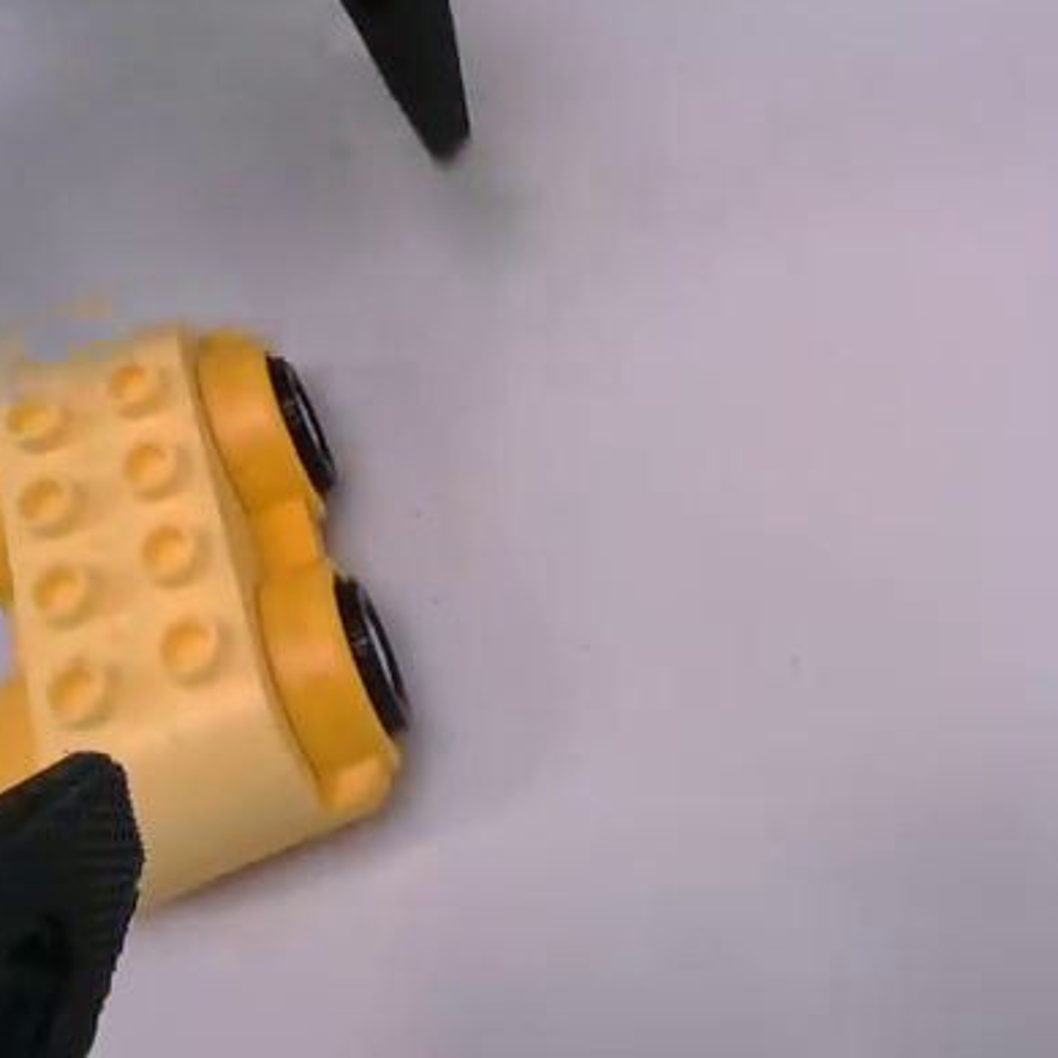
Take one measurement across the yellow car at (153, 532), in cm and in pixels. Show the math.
True size ≈ 8.7 cm
Edge pixels: (119, 339), (214, 878)
Size in pixels = √((214 − 119)² + (878 − 339)²) = 547 px
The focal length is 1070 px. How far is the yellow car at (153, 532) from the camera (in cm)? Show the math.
Distance from the camera = focal length × true size / size in pixels = 1070 × 8.7 / 547 = 17.0 cm
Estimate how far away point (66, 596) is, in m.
0.155
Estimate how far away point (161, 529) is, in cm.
15.7
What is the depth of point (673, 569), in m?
0.199
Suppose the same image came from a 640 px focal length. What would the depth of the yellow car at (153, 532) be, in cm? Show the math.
Distance from the camera = focal length × true size / size in pixels = 640 × 8.7 / 547 = 10.2 cm
